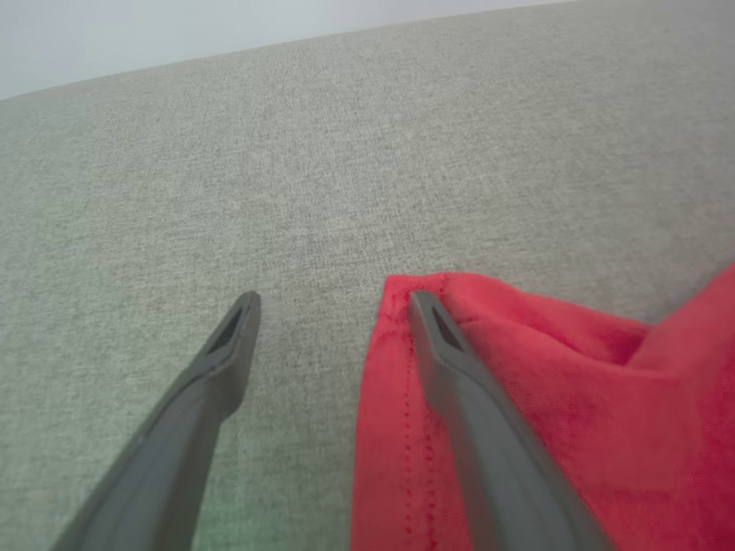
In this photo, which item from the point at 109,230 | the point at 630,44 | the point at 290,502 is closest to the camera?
the point at 290,502

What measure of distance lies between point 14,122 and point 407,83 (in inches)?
8.59

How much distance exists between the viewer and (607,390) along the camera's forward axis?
87mm

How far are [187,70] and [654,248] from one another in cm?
24.0

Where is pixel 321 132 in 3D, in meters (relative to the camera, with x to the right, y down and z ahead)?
(-0.020, -0.061, 0.159)

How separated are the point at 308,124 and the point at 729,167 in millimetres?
160

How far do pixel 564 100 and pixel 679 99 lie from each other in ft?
0.160

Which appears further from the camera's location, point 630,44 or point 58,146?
point 630,44

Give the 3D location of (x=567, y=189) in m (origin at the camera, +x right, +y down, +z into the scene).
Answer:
(0.069, -0.030, 0.135)

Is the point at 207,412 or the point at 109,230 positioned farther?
the point at 109,230

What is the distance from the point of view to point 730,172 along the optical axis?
0.458 feet

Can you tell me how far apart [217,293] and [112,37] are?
0.361 m

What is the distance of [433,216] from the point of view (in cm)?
12.8

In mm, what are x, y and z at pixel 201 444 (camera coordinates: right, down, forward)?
(-32, 33, 67)

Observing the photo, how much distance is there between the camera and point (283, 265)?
11.8cm

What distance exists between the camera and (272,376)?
0.321ft

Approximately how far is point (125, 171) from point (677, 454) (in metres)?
0.202

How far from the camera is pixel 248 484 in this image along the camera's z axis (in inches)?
3.30

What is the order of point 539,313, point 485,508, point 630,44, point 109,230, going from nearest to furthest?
1. point 485,508
2. point 539,313
3. point 109,230
4. point 630,44

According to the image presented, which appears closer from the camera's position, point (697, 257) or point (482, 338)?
point (482, 338)

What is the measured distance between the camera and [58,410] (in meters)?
0.092

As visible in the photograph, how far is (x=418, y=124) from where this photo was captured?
0.522 feet

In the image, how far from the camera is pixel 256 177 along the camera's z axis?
0.142 meters
